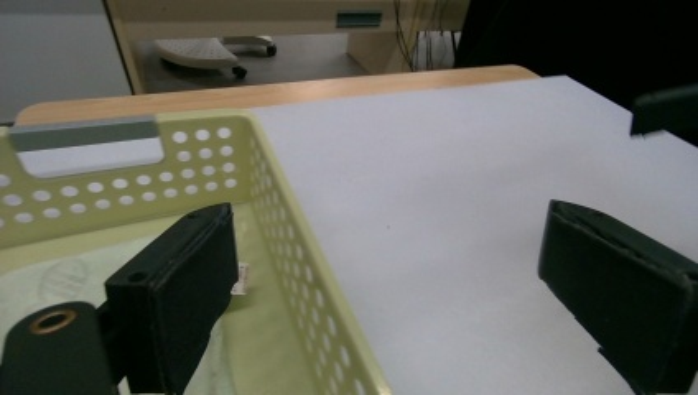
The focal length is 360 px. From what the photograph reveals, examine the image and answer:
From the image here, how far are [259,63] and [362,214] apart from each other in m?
1.770

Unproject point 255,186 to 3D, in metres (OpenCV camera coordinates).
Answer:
(-0.071, -0.008, 0.270)

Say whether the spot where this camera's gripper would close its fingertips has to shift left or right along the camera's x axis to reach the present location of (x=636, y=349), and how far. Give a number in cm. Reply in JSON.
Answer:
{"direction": "right", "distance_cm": 4.5}

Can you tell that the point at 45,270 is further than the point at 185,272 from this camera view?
Yes

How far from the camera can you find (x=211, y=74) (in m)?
1.694

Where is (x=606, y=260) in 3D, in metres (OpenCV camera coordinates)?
(0.052, 0.013, 0.071)

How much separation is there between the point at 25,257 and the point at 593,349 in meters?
0.394

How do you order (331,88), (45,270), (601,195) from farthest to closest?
(331,88), (601,195), (45,270)

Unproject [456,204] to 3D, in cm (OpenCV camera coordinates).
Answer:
(10.2, 0.7, 34.0)

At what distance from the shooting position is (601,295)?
0.241ft

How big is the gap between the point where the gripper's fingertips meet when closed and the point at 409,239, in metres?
0.193

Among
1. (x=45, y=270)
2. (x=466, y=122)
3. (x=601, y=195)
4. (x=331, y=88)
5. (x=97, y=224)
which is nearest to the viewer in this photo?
(x=45, y=270)

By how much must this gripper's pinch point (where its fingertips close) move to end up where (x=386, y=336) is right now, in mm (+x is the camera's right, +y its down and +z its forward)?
(14, 84, 121)

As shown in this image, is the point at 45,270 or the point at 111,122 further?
the point at 111,122

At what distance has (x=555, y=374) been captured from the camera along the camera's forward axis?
230mm

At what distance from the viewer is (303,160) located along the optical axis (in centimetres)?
36.0

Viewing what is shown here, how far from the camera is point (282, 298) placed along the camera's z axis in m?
0.243

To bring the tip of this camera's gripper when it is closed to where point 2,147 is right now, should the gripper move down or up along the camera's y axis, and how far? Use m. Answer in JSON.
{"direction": "up", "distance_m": 0.038}

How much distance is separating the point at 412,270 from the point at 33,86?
138.0 centimetres

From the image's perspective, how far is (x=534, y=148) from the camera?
0.435 meters

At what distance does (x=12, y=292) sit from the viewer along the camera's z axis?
184mm

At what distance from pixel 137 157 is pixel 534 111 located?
1.655 feet

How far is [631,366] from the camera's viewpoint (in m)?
0.068

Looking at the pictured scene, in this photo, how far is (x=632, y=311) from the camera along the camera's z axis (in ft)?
0.219

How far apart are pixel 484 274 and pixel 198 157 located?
0.781ft

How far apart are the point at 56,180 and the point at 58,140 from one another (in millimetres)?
30

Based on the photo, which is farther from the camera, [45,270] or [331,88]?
[331,88]
